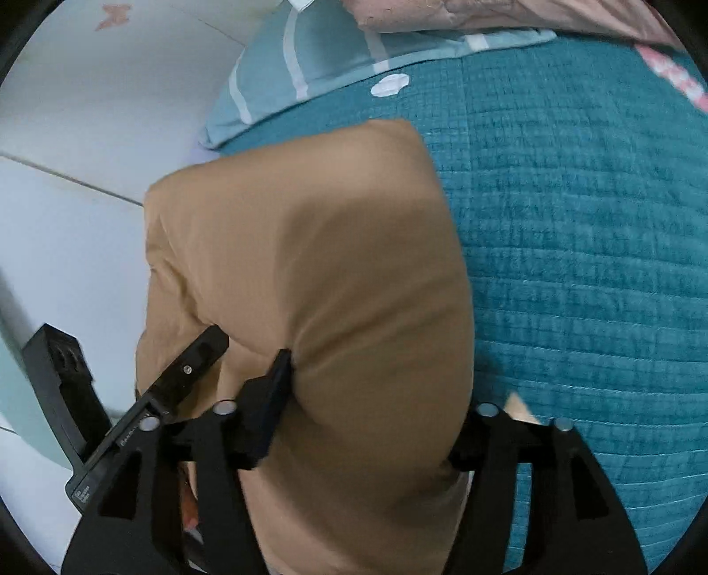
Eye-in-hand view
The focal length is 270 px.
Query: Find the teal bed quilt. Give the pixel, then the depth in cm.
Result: (575, 221), 11 centimeters
